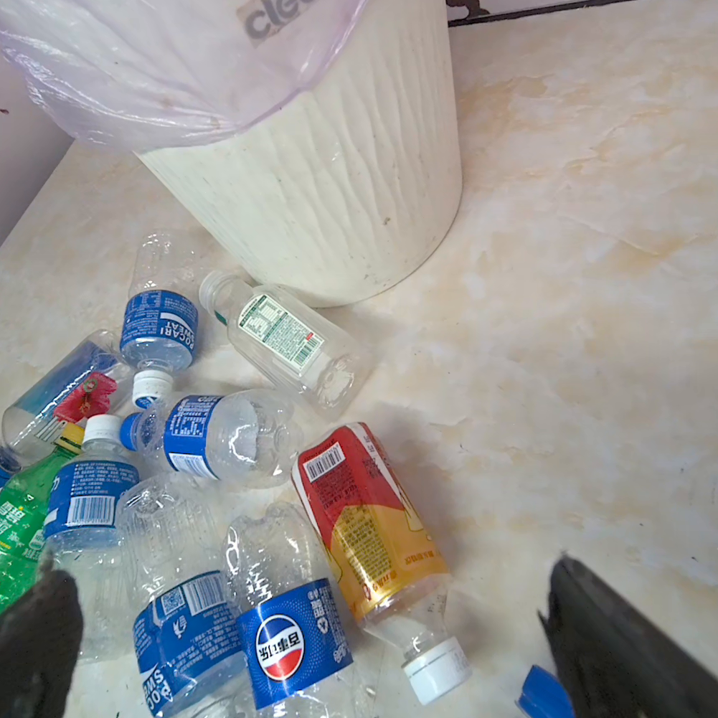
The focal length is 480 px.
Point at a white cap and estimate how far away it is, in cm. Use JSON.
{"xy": [440, 668], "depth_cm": 23.3}
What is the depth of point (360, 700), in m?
0.256
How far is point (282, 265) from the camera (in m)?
0.366
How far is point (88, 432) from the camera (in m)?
0.394
